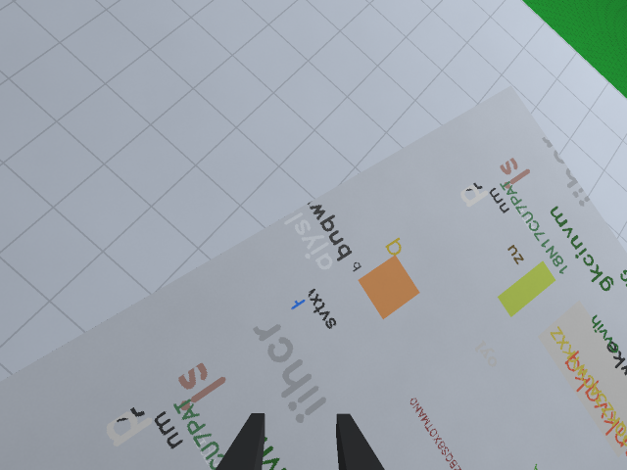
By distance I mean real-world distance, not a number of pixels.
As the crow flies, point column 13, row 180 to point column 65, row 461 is 101 mm.
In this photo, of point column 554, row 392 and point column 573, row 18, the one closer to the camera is point column 554, row 392.
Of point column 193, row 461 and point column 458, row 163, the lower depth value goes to point column 193, row 461.
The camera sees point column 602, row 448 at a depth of 202 mm.
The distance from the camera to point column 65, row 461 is 148 mm.
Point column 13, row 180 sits 164 mm from the camera.
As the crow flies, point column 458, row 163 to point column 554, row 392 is 111 mm.
